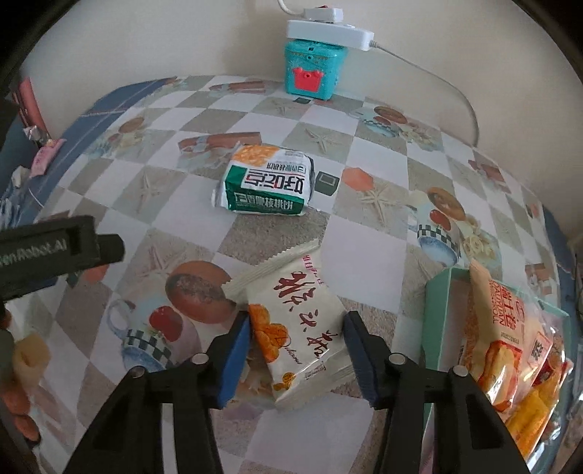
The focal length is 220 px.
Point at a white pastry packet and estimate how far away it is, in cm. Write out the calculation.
Location: (296, 315)
Endpoints: (258, 344), (343, 305)
Span in the image = sqrt((343 - 258)**2 + (344 - 305)**2) = 94 px
True span ~ 5.1 cm
Distance from the camera = focal length * true span / span in the image = 220 * 5.1 / 94 = 11.9 cm
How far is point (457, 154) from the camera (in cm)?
24.8
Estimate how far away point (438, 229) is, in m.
0.18
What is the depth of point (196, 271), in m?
0.14
